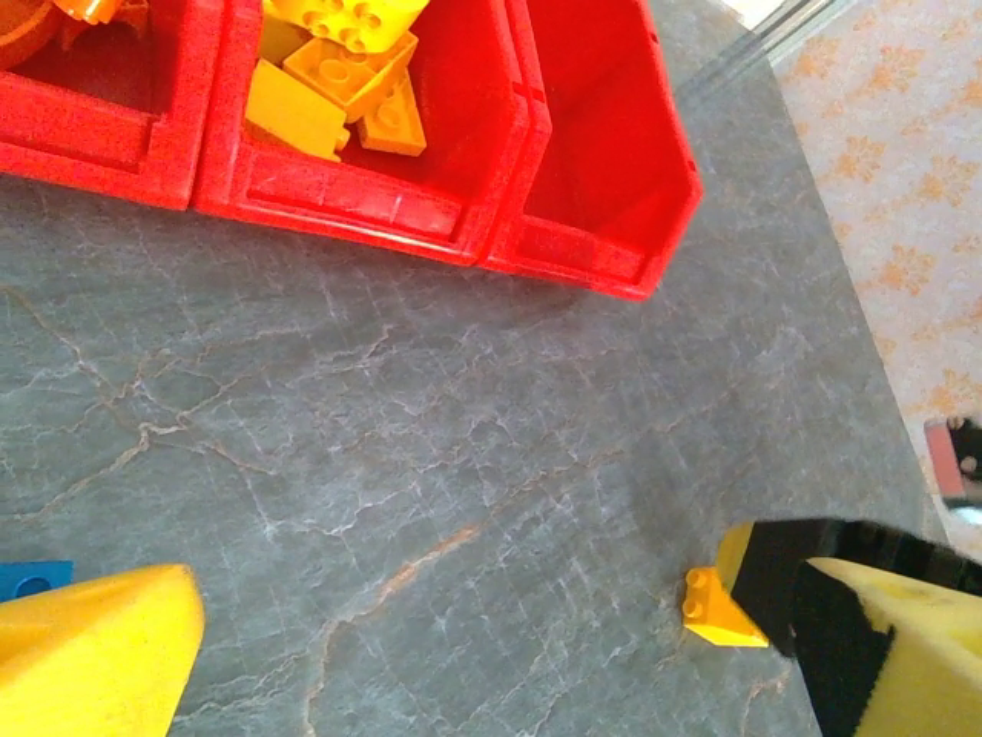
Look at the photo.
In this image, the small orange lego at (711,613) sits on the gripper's right.
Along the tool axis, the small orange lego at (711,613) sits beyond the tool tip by 15.9 cm.
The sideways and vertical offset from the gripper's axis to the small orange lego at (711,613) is 11.5 cm to the right and 17.8 cm down.
